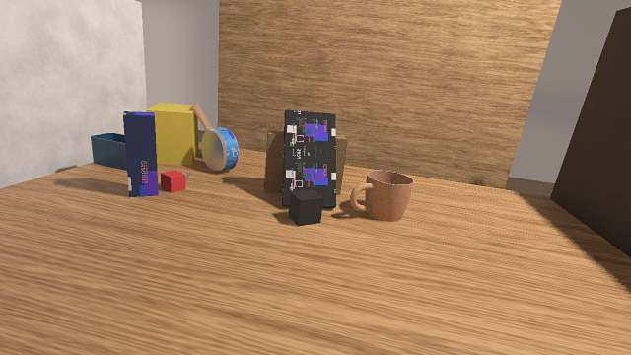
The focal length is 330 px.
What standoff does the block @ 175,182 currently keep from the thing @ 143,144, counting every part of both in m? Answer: 0.008
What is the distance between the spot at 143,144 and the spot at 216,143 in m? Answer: 0.157
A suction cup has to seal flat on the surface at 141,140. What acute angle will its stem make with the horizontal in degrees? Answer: 0
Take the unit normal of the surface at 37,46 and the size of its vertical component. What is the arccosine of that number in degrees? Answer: 90
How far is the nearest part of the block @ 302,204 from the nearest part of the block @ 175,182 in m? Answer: 0.190
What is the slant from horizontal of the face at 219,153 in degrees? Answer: 90
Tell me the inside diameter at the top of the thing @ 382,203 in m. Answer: 0.071
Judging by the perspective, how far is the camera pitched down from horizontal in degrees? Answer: 18
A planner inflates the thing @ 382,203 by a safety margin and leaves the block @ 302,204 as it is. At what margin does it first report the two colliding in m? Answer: 0.045
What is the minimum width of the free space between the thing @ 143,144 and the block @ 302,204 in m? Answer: 0.208
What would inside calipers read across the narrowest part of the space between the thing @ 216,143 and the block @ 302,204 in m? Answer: 0.198
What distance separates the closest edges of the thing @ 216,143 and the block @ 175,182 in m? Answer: 0.089
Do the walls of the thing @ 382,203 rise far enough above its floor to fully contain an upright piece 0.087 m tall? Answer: Nope
